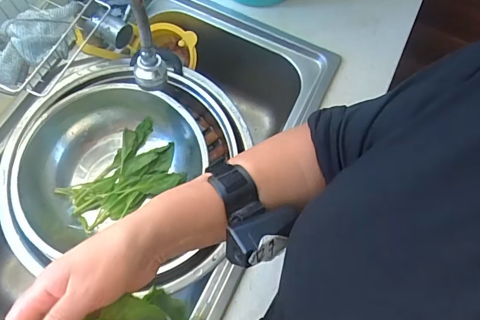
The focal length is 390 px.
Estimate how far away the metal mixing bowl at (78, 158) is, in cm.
62.9
